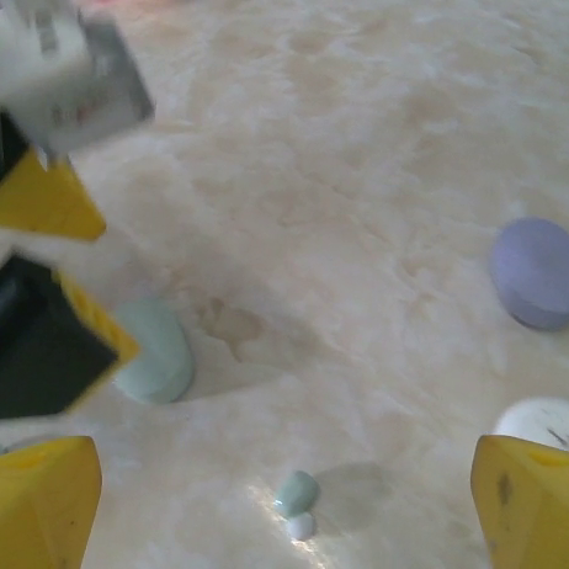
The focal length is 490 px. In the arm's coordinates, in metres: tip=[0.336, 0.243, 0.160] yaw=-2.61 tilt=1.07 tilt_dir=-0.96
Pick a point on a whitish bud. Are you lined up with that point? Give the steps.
Whitish bud: at (301, 527)
Where the gripper would land if lowered straight down: (336, 548)
Error right in the picture ~ -0.015 m
Error up in the picture ~ 0.008 m
Picture right, in the arm's axes = (cos(yaw), sin(yaw)) = (cos(-2.61), sin(-2.61)) = (-0.862, -0.507)
Picture up, in the arm's axes = (-sin(yaw), cos(yaw)) = (0.507, -0.862)
Move = error right * picture right + error up * picture up = -0.015 * (-0.862, -0.507) + 0.008 * (0.507, -0.862) = (0.017, 0.001) m
Target = tip + move = (0.336, 0.243) + (0.017, 0.001) = (0.353, 0.244) m
Length of the move = sqrt(0.017**2 + 0.001**2) = 0.017 m
Lined up (within 0.02 m)? 0.017 < 0.02, so yes
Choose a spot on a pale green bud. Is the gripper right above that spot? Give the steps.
Pale green bud: at (294, 485)
Where the gripper would land if lowered straight down: (336, 548)
Error right in the picture ~ -0.016 m
Error up in the picture ~ 0.024 m
Picture right, in the arm's axes = (cos(yaw), sin(yaw)) = (cos(-2.61), sin(-2.61)) = (-0.862, -0.507)
Picture up, in the arm's axes = (-sin(yaw), cos(yaw)) = (0.507, -0.862)
Move = error right * picture right + error up * picture up = -0.016 * (-0.862, -0.507) + 0.024 * (0.507, -0.862) = (0.026, -0.013) m
Target = tip + move = (0.336, 0.243) + (0.026, -0.013) = (0.362, 0.230) m
Length of the move = sqrt(0.026**2 + (-0.013)**2) = 0.029 m
Lined up (within 0.02 m)? 0.029 >= 0.02, so no
